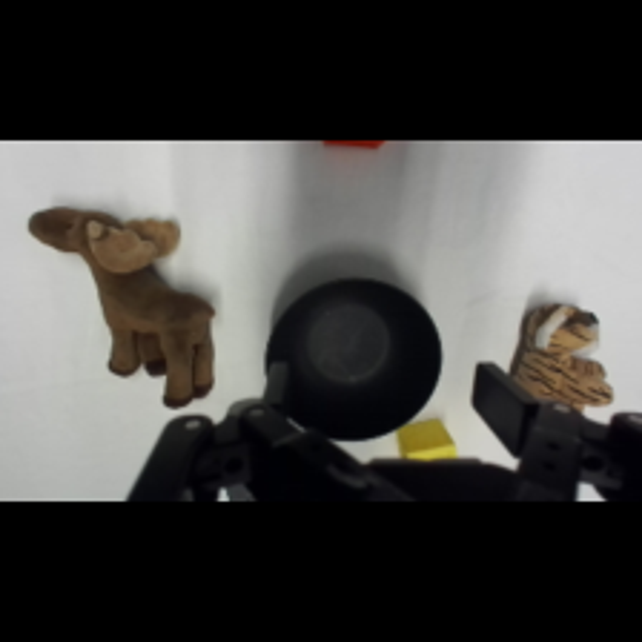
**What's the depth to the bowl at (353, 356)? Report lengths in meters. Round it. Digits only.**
0.40

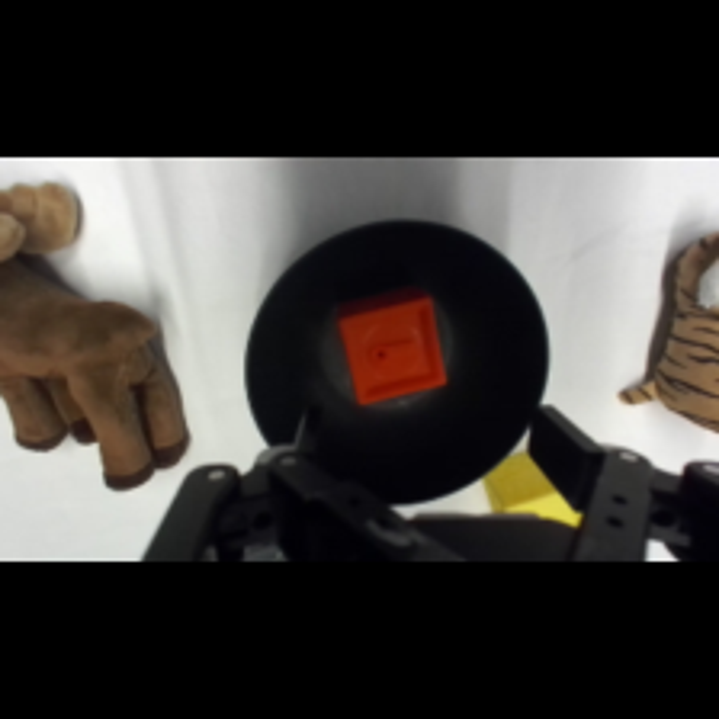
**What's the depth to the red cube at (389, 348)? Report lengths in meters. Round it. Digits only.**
0.23

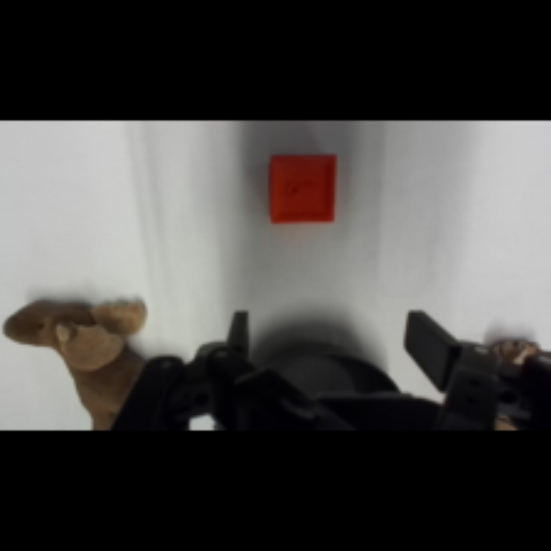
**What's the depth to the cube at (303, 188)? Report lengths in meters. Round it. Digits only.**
0.26

